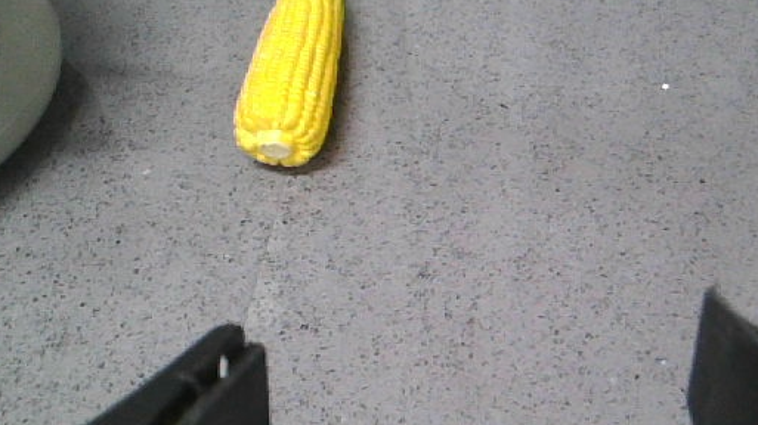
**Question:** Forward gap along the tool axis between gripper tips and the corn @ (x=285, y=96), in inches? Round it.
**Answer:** Still 11 in.

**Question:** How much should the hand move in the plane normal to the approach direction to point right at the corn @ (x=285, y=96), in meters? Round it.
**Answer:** You'd move 0.10 m to the left and 0.03 m down.

